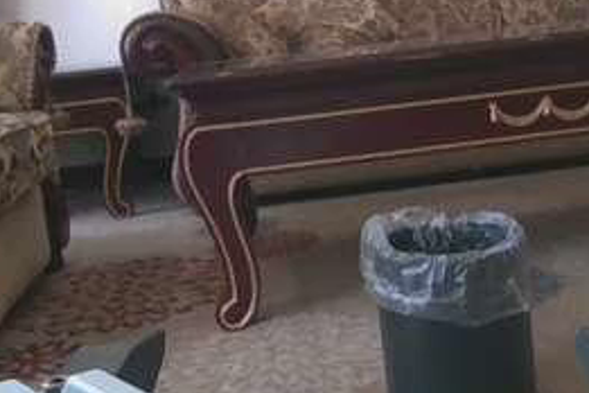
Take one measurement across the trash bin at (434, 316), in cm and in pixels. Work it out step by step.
Real size ≈ 20.3 cm
Edge pixels: (380, 322), (528, 308)
Size in the image = sqrt((528 - 380)^2 + (322 - 308)^2) = 149 px
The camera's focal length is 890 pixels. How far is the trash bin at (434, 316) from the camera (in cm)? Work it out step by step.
Distance = focal length * real size / size in the image = 890 * 20.3 / 149 = 121.3 cm
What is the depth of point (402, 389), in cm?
124.6
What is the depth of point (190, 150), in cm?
171.4
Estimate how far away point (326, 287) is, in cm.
198.2
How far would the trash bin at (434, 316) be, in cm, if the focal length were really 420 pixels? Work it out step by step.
Distance = focal length * real size / size in the image = 420 * 20.3 / 149 = 57.2 cm
